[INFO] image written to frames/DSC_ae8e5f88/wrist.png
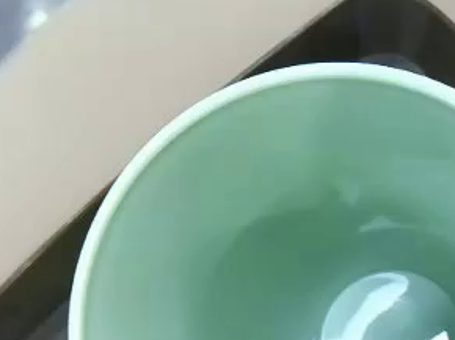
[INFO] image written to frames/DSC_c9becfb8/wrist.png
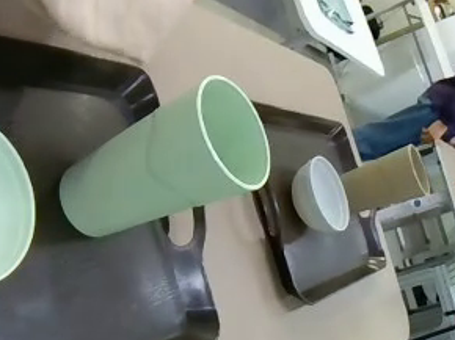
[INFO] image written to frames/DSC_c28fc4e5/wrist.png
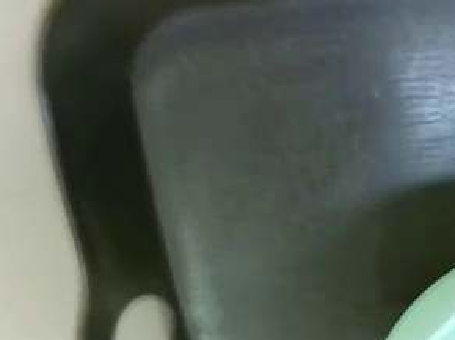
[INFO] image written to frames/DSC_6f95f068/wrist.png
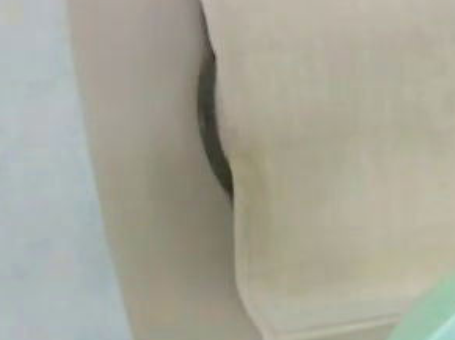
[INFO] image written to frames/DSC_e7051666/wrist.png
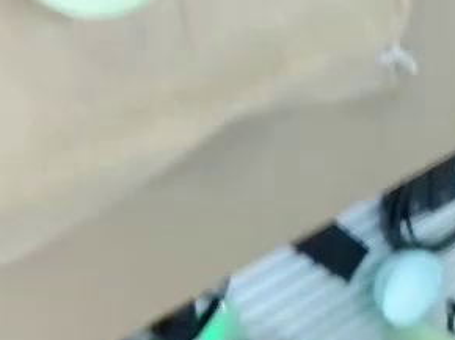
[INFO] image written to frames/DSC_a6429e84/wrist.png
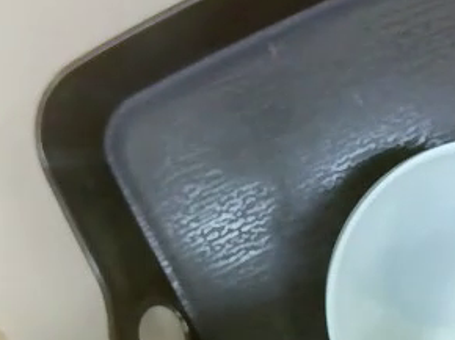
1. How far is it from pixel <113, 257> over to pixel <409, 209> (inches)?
about 4.9 inches
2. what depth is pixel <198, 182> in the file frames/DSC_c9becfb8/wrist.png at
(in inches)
about 16.5 inches
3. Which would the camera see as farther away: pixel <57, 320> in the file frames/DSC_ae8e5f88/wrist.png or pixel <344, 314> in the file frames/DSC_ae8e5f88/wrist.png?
pixel <57, 320> in the file frames/DSC_ae8e5f88/wrist.png
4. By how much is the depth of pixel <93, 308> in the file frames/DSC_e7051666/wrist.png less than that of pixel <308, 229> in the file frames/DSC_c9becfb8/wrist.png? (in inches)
17.2 inches
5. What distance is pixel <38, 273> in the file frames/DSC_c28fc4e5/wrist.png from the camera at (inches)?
about 7.2 inches
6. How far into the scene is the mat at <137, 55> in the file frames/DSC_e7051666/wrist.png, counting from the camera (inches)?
about 16.6 inches
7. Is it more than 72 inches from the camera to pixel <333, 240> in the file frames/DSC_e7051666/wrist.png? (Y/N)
N
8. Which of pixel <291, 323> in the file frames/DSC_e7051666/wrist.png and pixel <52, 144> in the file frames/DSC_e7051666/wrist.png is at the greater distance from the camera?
pixel <291, 323> in the file frames/DSC_e7051666/wrist.png
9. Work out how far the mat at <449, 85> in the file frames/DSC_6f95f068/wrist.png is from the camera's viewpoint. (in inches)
about 16.6 inches
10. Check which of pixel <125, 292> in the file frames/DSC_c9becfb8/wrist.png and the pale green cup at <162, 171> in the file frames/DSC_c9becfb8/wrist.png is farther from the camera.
pixel <125, 292> in the file frames/DSC_c9becfb8/wrist.png
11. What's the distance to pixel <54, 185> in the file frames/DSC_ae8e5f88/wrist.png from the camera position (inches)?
about 11.3 inches
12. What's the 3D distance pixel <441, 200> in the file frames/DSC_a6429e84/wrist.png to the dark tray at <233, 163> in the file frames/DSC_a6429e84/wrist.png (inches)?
about 3.4 inches
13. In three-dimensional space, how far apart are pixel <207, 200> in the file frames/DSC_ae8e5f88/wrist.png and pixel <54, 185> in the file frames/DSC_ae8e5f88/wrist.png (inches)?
about 7.7 inches
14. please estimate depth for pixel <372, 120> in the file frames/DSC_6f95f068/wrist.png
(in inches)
about 16.9 inches
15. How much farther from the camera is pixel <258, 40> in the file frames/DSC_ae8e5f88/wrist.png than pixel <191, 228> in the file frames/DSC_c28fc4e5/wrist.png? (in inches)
4.3 inches
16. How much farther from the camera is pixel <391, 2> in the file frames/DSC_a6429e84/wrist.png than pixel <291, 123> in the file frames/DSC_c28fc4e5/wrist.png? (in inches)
2.7 inches
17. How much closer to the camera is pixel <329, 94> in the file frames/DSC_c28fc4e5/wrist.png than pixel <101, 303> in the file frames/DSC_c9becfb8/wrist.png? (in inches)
14.0 inches
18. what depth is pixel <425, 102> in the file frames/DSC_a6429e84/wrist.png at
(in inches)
about 9.2 inches
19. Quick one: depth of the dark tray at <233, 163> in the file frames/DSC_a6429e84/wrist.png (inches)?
about 9.3 inches
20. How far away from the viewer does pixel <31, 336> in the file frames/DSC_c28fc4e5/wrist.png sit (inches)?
about 7.5 inches
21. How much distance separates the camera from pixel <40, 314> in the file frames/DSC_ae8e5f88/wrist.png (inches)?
about 10.6 inches
